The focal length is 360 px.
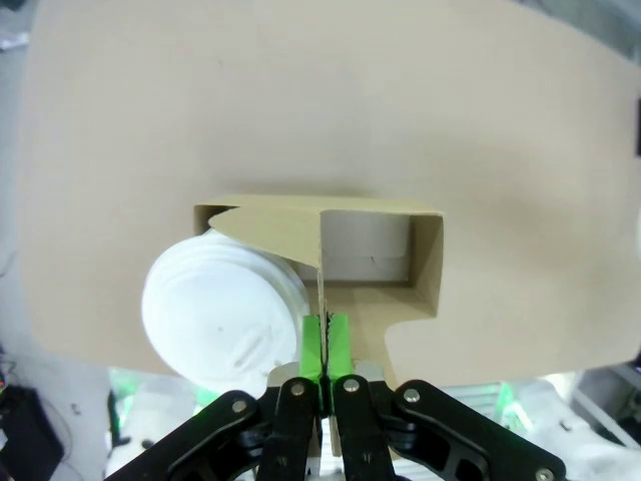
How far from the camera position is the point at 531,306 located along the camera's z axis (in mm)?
502

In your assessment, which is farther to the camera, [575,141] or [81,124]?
[575,141]

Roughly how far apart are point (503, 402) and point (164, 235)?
2.680 feet

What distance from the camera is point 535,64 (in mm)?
417

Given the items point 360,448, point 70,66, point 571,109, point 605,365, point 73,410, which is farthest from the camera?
point 73,410

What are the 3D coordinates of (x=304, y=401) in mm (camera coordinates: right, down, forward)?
(-4, 45, 99)

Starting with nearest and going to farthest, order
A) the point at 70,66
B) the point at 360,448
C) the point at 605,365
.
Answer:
the point at 360,448 < the point at 70,66 < the point at 605,365

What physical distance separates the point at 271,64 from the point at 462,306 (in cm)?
41.3

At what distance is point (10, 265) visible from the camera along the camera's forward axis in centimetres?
135.7

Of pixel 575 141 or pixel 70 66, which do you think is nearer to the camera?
pixel 70 66

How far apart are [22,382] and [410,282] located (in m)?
2.26

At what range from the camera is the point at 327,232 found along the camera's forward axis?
45.5cm

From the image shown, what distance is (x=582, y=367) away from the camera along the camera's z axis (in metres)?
0.55

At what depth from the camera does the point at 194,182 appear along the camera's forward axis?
425mm

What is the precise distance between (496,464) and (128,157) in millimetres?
475

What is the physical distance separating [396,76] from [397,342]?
0.36 meters

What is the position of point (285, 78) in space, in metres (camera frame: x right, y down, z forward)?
(-0.041, -0.201, 0.405)

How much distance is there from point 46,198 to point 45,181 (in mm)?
24

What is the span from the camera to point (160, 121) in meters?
0.40

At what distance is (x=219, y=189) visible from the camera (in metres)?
0.43

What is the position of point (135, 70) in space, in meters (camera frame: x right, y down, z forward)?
(-0.235, -0.223, 0.384)

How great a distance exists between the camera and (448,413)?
0.09 metres

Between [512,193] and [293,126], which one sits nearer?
[293,126]
